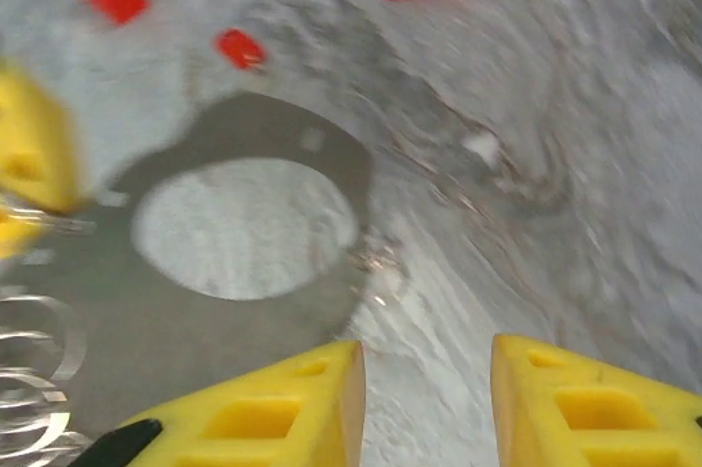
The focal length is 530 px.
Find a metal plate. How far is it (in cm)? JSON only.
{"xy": [161, 339], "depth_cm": 26.8}
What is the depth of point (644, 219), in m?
0.270
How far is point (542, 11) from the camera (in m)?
0.357
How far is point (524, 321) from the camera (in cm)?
25.0
